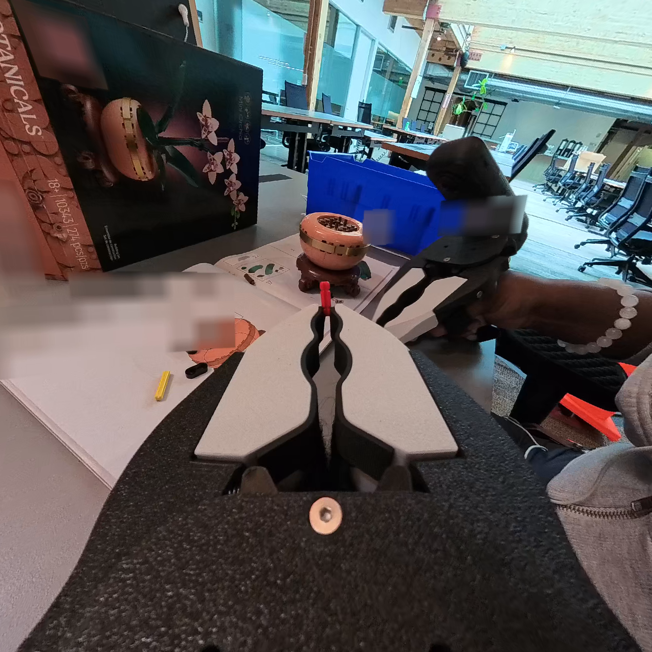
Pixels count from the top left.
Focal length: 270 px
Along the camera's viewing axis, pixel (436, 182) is 23.1 cm out.
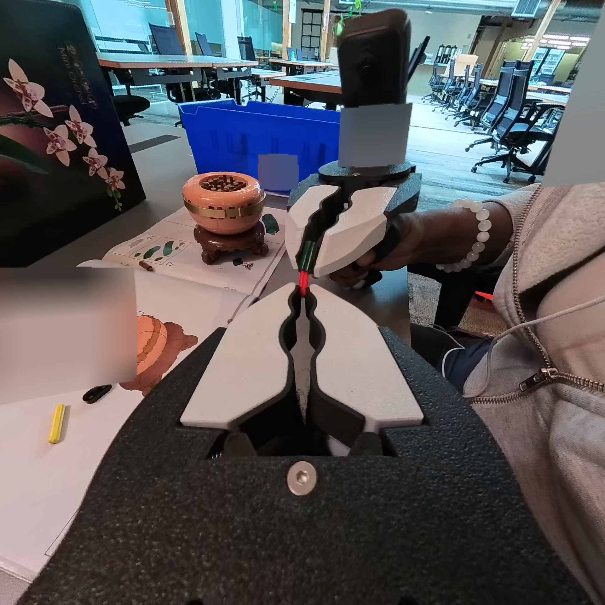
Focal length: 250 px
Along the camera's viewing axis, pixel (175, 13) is 311.5 cm out.
